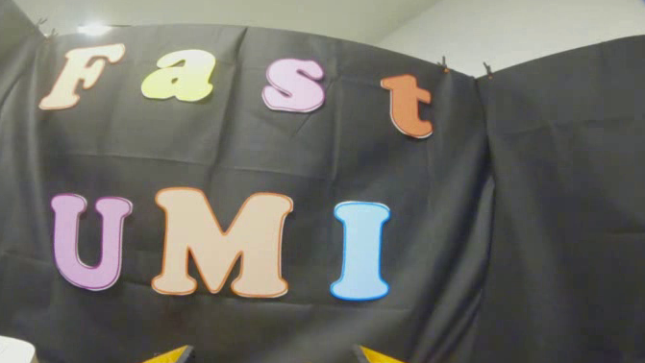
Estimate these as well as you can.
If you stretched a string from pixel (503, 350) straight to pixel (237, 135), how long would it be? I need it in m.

1.091

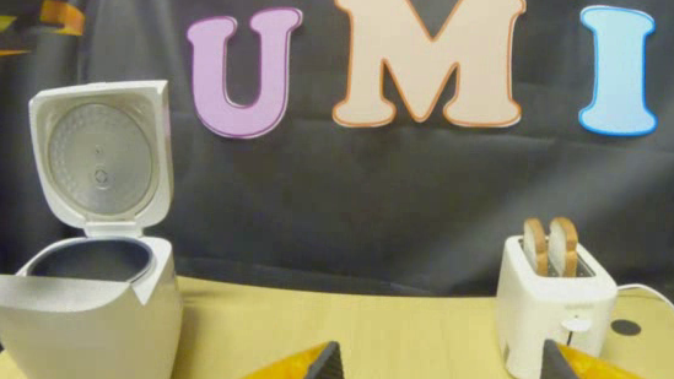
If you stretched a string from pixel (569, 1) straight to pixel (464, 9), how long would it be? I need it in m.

0.216

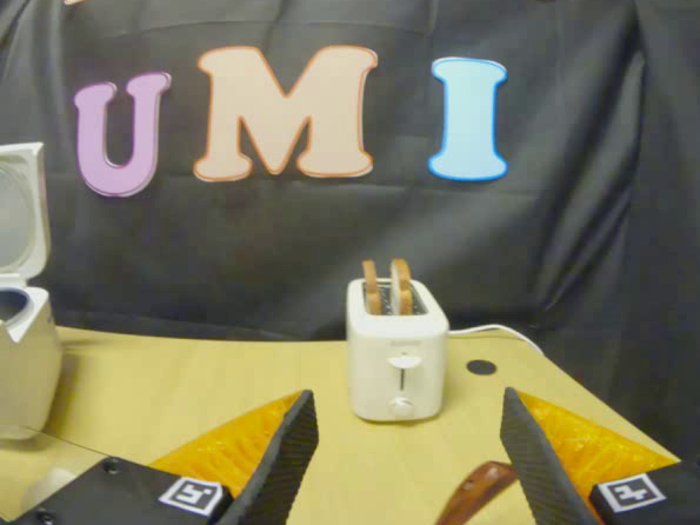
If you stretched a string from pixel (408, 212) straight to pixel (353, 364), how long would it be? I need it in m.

0.413

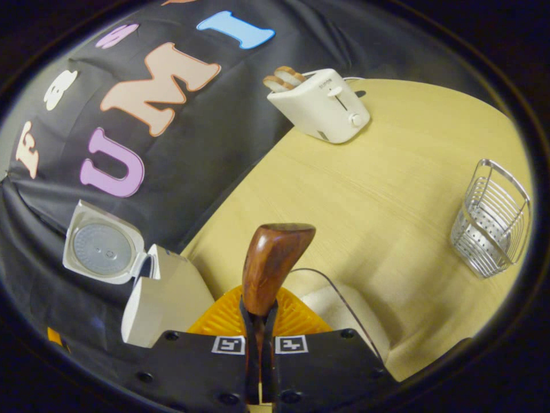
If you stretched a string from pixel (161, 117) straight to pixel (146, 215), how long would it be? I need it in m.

0.449

